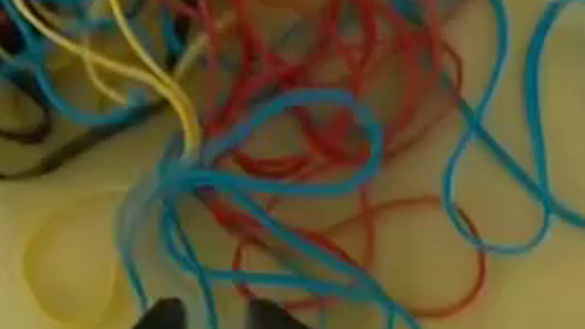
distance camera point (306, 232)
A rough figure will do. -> 0.20 m.
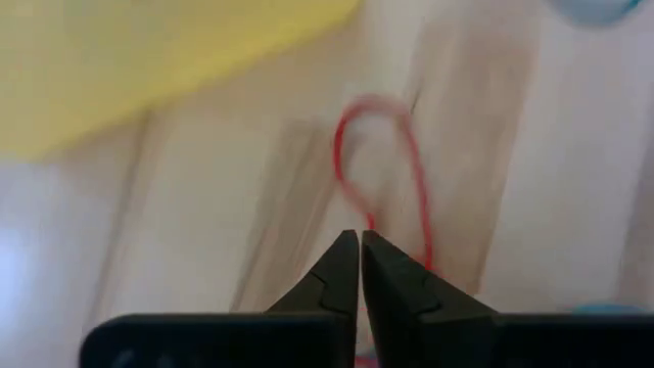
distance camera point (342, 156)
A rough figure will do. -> 0.13 m.
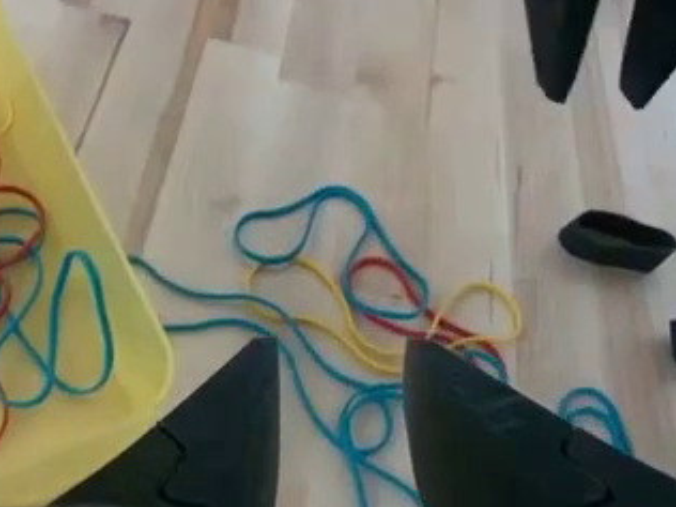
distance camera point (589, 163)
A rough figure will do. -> 0.41 m.
